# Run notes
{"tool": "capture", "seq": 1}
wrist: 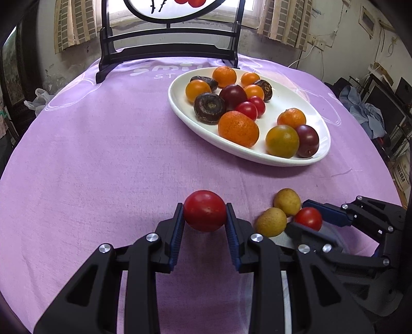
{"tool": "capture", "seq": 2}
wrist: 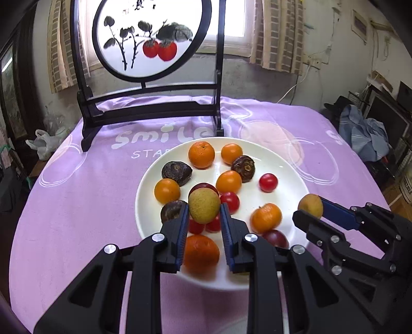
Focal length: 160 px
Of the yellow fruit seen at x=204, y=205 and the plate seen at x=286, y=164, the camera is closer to the yellow fruit.
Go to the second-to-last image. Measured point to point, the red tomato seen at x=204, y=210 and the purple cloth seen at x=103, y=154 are 5.4 inches apart.
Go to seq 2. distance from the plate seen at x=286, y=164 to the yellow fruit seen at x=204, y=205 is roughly 8.1 inches
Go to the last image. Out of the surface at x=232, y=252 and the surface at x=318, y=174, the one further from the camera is the surface at x=318, y=174.
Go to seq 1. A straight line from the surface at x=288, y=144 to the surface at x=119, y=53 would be 17.7 inches long.
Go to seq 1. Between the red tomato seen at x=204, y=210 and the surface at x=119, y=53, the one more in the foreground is the red tomato seen at x=204, y=210.
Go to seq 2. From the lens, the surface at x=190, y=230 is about 6.5 inches away.
